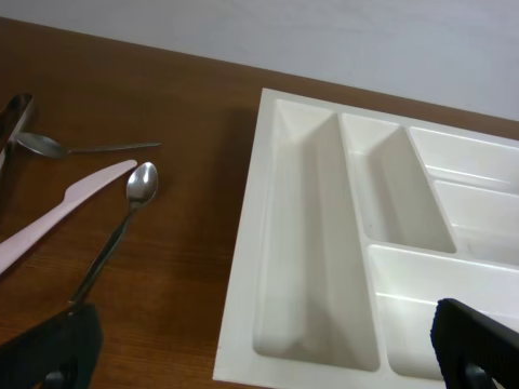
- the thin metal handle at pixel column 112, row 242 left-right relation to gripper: left
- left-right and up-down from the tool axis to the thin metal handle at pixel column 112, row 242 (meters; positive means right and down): [-0.123, 0.082]
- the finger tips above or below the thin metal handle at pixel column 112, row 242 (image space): below
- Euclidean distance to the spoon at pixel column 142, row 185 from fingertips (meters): 0.243
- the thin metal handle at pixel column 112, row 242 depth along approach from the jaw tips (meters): 0.160
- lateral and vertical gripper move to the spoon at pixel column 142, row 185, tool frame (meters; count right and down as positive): [-0.111, 0.055]
